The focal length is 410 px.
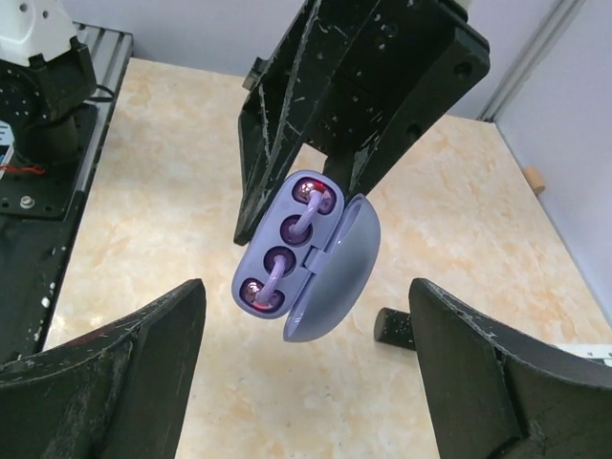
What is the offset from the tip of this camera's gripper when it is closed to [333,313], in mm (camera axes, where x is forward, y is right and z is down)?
(4, 9, 9)

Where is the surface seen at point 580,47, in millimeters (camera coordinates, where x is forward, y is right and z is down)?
(696, 476, -316)

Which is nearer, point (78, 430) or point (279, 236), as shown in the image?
point (78, 430)

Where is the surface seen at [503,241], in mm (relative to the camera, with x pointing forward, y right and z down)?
(628, 305, 18)

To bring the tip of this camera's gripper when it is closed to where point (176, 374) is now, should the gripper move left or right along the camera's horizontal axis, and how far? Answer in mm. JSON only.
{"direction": "left", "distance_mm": 37}

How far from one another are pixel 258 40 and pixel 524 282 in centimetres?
59.3

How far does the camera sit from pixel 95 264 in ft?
1.436

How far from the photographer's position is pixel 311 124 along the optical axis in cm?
17.5

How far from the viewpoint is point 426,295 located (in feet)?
0.420

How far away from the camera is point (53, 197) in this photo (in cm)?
46.3

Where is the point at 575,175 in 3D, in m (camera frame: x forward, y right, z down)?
(0.690, 0.461, -0.093)

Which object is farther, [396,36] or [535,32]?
[535,32]

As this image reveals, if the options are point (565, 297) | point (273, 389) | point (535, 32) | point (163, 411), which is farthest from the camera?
point (535, 32)

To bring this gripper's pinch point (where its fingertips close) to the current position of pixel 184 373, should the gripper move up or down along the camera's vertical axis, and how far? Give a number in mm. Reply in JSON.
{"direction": "down", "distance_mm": 21}

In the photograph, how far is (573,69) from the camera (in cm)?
71.0

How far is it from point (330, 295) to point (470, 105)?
2.837 ft

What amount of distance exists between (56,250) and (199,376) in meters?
0.201

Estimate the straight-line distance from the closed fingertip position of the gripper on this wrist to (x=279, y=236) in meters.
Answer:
0.024

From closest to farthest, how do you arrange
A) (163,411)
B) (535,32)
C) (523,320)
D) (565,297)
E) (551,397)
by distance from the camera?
(551,397)
(163,411)
(523,320)
(565,297)
(535,32)

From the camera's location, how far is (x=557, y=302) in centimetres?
57.7

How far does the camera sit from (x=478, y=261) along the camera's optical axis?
1.928 ft

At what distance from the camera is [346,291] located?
15.0 cm

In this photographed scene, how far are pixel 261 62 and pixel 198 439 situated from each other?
315mm

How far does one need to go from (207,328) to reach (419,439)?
9.52 inches

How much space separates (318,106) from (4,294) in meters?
0.382

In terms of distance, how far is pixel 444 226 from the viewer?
61.5cm

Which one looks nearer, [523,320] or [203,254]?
[203,254]
